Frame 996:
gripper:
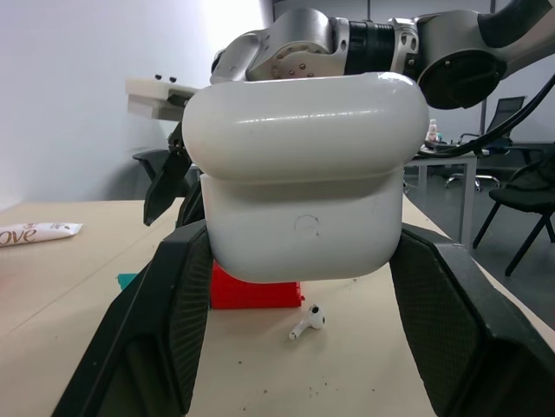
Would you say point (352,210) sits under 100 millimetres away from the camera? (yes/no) Yes
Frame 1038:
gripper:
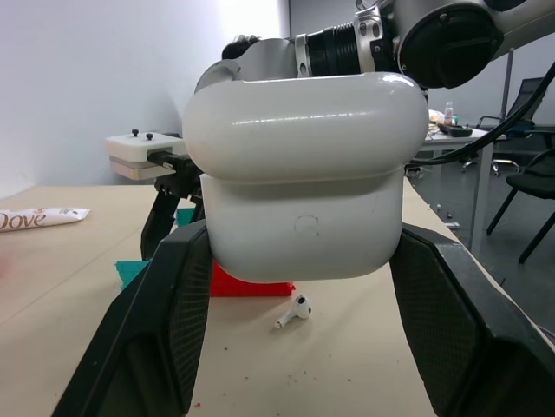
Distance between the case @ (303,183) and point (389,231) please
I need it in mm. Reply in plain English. Measured in 3D, the distance from the case @ (303,183) to point (389,231) is 24 millimetres.
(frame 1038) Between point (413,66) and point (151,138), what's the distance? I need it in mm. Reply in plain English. Measured point to point, point (413,66) and point (151,138) are 194 millimetres apart.
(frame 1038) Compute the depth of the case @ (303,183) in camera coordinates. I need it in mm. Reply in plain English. The case @ (303,183) appears at a camera distance of 79 millimetres.
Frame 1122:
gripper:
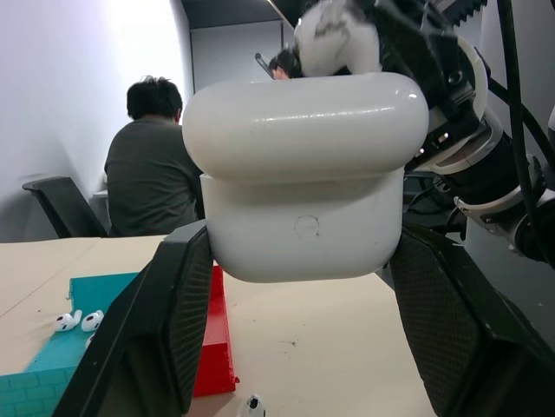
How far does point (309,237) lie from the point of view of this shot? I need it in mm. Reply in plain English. Measured from the camera, point (309,237) is 84 millimetres away.
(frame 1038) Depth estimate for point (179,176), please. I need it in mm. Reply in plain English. From where the picture was taken, point (179,176) is about 242 millimetres away.
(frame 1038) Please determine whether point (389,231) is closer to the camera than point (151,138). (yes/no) Yes
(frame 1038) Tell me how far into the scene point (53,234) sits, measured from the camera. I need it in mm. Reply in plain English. Point (53,234) has a depth from the camera of 476 millimetres.
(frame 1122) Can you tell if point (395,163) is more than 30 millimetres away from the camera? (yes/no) Yes
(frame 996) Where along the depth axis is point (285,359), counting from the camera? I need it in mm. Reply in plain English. Point (285,359) appears at a camera distance of 222 millimetres.
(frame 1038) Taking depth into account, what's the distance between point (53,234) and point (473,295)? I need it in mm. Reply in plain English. In the real scene, point (53,234) and point (473,295) are separated by 539 millimetres, point to point.
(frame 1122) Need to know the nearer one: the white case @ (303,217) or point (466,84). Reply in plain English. For the white case @ (303,217) versus point (466,84), closer to the camera is the white case @ (303,217).
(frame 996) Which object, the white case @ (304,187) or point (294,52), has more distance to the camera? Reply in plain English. Measured from the camera, the farther of the white case @ (304,187) and point (294,52) is point (294,52).
